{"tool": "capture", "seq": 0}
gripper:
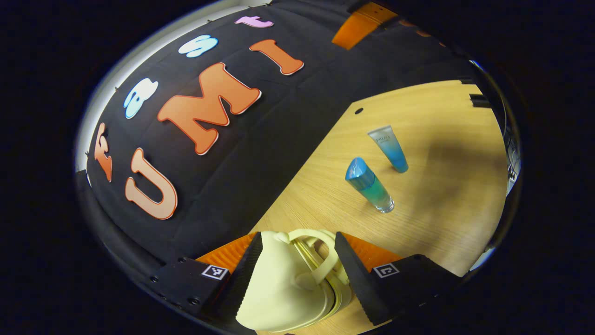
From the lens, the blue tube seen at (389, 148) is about 10 inches away.
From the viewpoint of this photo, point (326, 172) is 23 inches away.
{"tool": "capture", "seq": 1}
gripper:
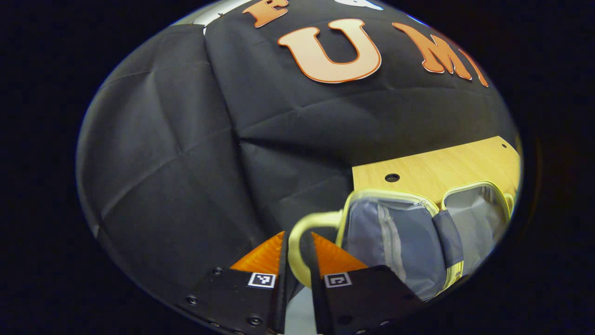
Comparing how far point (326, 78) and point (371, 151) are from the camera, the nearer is point (326, 78).
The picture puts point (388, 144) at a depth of 21 inches.
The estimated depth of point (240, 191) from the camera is 20 inches.
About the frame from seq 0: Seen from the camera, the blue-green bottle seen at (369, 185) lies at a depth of 8 inches.
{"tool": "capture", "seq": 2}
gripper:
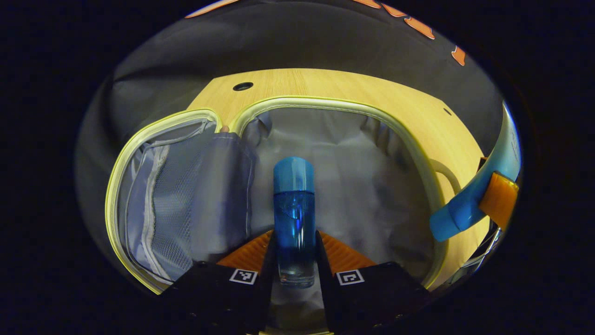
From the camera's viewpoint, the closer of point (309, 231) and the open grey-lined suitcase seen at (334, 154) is point (309, 231).
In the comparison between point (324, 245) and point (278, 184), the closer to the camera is point (324, 245).
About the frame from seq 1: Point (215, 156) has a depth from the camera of 17 inches.
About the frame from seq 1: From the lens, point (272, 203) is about 25 inches away.
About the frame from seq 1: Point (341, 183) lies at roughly 26 inches from the camera.
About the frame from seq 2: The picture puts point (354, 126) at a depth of 8 inches.
